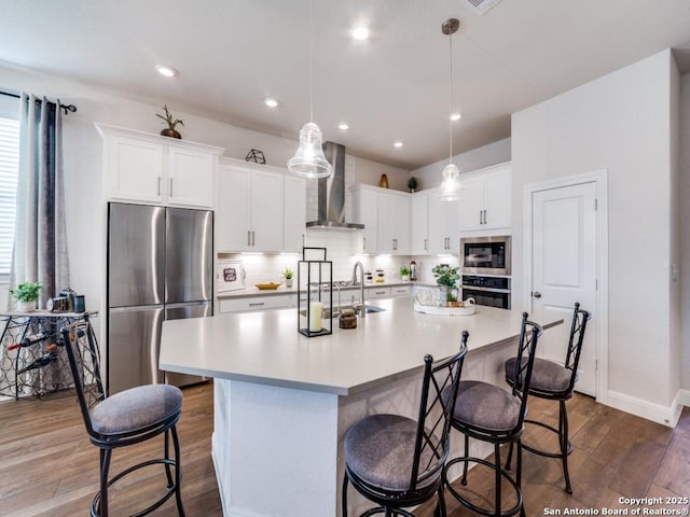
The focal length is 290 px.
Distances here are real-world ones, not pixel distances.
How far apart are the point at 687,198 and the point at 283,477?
3963 mm

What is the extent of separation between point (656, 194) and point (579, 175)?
0.60 metres

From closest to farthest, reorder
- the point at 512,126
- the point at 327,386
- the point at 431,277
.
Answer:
the point at 327,386 < the point at 512,126 < the point at 431,277

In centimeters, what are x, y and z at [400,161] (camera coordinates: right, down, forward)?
(100, -176, 521)

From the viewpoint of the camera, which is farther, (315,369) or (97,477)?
(97,477)

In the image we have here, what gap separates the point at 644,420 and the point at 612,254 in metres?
1.41

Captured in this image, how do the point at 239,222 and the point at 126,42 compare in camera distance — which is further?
the point at 239,222

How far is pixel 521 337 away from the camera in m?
1.56

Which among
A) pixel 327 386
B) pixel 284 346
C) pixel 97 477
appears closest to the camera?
pixel 327 386

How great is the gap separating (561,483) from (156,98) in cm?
483

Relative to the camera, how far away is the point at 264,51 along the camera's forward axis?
7.97 ft

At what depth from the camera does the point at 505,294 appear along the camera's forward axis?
3.57m

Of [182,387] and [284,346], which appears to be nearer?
[284,346]

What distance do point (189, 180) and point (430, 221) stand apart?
3575mm

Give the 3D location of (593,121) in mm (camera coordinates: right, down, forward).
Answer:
(2389, -1321, 2785)

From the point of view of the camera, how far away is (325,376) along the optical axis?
107cm

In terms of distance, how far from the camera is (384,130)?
13.0 ft

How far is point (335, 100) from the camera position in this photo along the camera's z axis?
10.5ft

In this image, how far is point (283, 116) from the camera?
360cm

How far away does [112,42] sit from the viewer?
234 cm

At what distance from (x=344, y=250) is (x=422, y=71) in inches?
109

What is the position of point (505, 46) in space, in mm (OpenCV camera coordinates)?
(1294, -1712, 2342)

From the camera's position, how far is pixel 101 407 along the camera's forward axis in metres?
1.34
